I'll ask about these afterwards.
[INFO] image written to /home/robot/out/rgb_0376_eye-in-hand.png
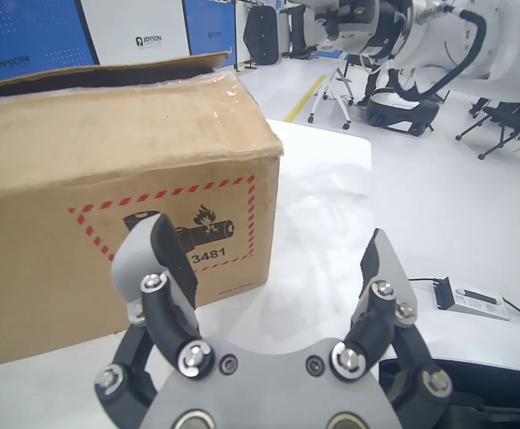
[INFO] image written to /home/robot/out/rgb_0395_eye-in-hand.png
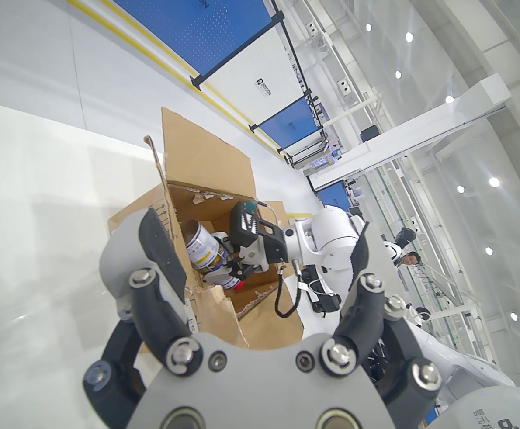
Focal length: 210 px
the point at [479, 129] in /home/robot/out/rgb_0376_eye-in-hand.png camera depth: 7.5ft
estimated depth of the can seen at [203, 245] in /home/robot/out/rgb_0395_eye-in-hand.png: 1.2ft
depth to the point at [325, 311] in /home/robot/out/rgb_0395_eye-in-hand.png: 9.4ft
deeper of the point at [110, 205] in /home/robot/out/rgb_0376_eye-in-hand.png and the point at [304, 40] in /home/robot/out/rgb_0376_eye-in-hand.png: the point at [304, 40] in /home/robot/out/rgb_0376_eye-in-hand.png
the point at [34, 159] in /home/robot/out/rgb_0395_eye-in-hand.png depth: 1.0ft
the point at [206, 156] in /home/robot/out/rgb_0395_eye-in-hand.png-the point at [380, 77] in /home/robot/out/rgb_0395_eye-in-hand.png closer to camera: the point at [206, 156] in /home/robot/out/rgb_0395_eye-in-hand.png
